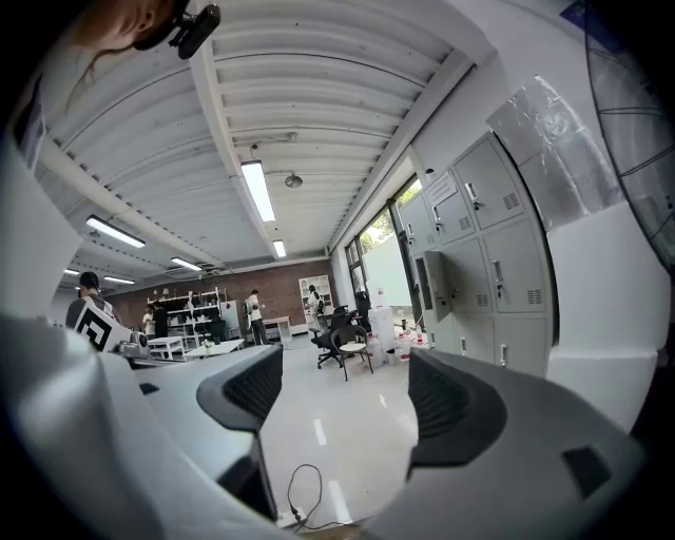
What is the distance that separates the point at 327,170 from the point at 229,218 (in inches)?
78.84

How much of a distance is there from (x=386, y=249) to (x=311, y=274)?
301.0cm

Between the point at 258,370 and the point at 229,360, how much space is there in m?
0.016

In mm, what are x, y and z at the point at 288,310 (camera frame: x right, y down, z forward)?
(-1691, 1269, 4912)

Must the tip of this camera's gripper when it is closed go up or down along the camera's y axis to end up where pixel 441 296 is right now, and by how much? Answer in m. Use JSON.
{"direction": "down", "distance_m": 0.098}

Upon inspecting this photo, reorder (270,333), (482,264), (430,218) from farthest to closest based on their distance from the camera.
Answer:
(270,333)
(430,218)
(482,264)

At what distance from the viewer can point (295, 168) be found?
1839 mm

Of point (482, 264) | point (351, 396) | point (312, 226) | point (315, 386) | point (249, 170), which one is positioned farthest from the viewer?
point (312, 226)

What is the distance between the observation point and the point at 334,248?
4916mm

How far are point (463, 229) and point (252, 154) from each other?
6.965ft

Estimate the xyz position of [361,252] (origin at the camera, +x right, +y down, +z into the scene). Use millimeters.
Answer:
(521, -480, 4055)

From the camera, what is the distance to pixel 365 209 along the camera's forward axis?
2794mm

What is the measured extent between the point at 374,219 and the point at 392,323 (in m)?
2.034

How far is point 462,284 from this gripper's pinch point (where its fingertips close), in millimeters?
1048

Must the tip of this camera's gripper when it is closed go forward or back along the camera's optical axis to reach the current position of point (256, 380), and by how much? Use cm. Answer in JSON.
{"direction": "back", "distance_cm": 4.1}

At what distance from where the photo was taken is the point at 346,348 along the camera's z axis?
217.5 centimetres

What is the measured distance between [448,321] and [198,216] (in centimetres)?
368.5

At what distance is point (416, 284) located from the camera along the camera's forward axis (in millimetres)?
2209

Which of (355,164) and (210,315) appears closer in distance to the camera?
(355,164)

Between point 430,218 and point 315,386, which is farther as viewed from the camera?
point 315,386

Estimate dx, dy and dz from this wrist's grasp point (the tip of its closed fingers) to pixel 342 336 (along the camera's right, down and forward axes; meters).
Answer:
(0.027, 0.994, 2.322)

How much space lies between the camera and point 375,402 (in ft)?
4.538

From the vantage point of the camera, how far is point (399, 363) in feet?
6.696

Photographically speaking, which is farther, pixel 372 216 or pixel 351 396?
pixel 372 216

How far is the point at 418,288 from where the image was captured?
218.4 cm

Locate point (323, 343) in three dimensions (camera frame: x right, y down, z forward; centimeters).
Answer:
(-28.9, 117.6, 246.0)

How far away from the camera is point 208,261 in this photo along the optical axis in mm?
3895
